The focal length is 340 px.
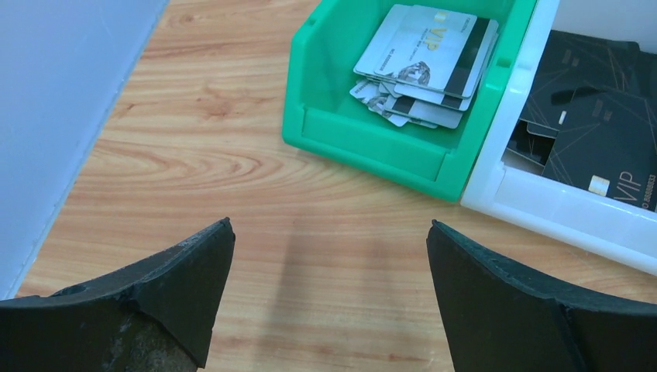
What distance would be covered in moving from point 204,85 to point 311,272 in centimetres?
20.7

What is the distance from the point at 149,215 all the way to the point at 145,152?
0.063 m

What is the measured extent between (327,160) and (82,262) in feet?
0.632

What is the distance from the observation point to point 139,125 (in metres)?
0.297

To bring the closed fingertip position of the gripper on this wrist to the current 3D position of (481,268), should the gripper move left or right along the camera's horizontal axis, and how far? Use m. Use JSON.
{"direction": "right", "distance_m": 0.044}

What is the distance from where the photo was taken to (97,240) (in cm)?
24.7

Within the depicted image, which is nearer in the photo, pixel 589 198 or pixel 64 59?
pixel 589 198

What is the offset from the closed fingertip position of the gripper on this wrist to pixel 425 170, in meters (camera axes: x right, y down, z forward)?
(0.054, -0.028, 0.043)

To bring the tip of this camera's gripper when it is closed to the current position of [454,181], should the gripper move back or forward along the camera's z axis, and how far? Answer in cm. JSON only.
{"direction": "forward", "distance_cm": 3.5}

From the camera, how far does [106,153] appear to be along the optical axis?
288mm

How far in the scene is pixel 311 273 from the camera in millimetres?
211

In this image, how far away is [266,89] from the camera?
0.963 feet

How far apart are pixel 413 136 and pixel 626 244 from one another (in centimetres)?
13.3

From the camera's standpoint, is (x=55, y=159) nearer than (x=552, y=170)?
No

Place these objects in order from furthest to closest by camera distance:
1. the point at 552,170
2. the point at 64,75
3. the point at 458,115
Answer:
the point at 64,75, the point at 458,115, the point at 552,170

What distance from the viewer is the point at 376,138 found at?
200mm

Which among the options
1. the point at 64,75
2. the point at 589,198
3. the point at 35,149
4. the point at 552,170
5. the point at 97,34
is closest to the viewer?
the point at 589,198

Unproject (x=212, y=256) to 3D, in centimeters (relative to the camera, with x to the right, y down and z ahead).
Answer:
(-4.4, 2.4, 12.1)

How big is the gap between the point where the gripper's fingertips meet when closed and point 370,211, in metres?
0.080

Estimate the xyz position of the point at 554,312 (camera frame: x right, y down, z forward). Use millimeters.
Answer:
(44, 25, 66)

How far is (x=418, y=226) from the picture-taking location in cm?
21.6

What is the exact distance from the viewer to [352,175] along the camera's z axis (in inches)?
9.47

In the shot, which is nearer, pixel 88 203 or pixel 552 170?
pixel 552 170

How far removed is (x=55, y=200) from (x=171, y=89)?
0.448ft

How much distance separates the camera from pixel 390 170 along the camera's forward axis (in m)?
0.202

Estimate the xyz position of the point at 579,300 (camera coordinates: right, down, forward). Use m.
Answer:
(0.052, 0.023, 0.070)

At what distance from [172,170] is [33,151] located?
12.8cm
